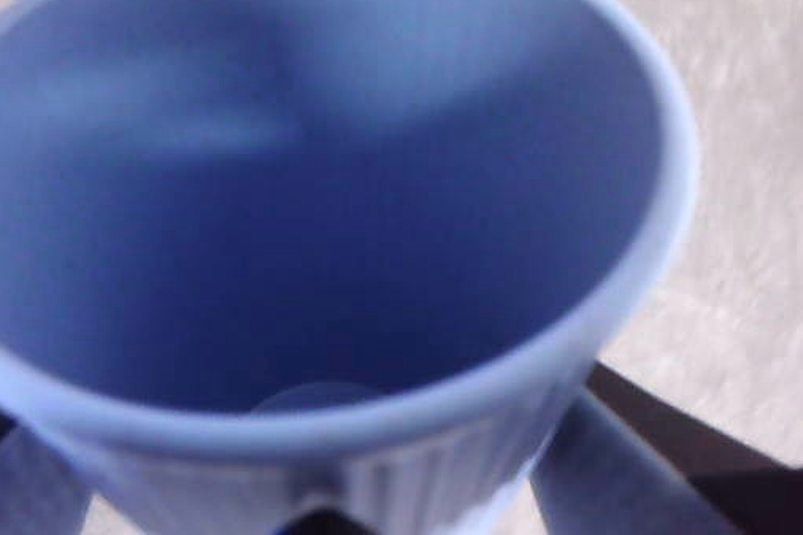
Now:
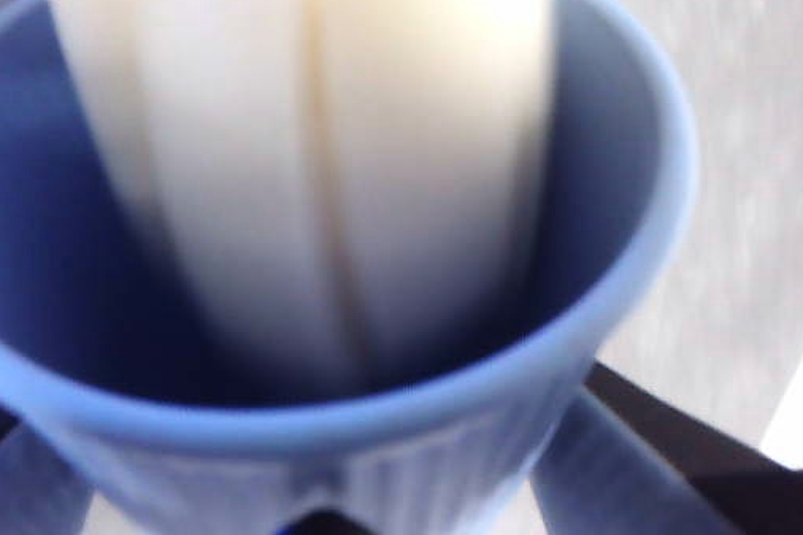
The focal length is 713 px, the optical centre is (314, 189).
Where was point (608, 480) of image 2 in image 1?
on the gripper
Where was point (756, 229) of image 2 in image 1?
[774, 20]
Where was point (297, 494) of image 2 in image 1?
moved
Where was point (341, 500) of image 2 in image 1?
moved
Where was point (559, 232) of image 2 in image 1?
moved
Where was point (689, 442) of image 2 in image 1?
on the gripper
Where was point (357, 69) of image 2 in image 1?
out of view
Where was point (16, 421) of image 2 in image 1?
on the gripper
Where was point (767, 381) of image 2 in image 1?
out of view
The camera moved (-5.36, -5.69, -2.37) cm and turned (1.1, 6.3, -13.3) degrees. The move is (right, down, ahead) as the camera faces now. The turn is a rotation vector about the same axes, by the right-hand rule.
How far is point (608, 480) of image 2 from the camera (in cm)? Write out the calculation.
Match in image 1: it moves with the camera, so can't triangulate
Depth ~ 9.0 cm
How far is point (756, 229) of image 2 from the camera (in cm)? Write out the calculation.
Match in image 1: (774, 20)
Lens distortion: small
Without the rotation = (774, 20) rotated by (-1.1, -6.3, 13.3) degrees = (692, 139)
Parallax in y = 139 - 229 = -90 px
Pixels from centre = 139 - 189 = -50 px
Depth = (focal length * move down - pixels from centre * move ahead) / parallax = (713 * (-5.69) - (-50) * (-2.37)) / (-90) = (-4056.97 - 118.5) / (-90) = -4175.47 / (-90) = 46.4 cm
